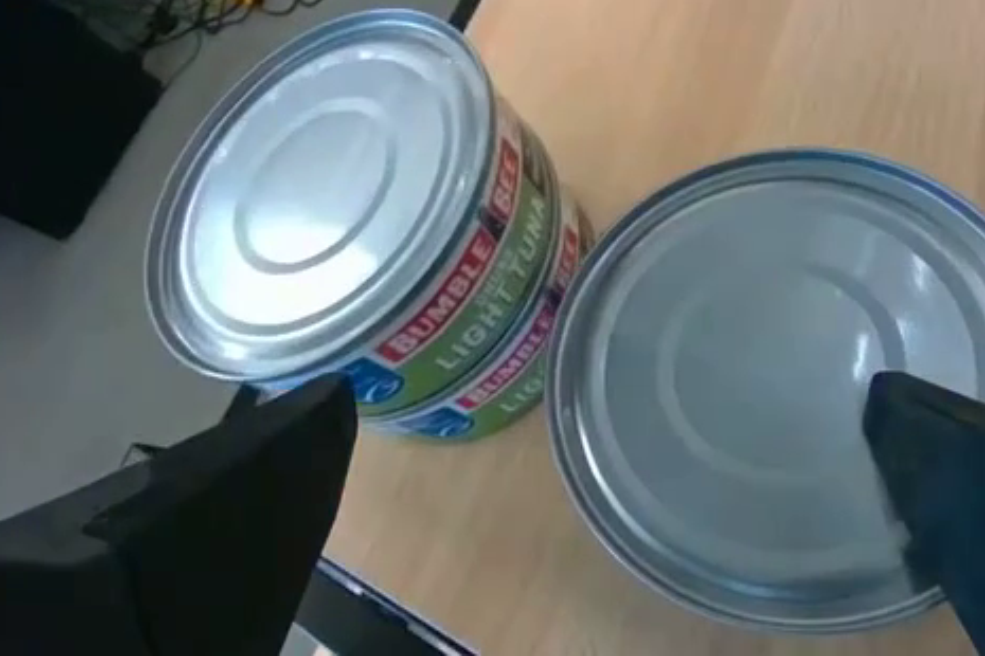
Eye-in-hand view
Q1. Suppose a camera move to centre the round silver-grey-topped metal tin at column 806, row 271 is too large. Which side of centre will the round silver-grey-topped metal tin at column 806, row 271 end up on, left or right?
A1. Left

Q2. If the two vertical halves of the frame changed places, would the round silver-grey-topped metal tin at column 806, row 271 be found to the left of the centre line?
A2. Yes

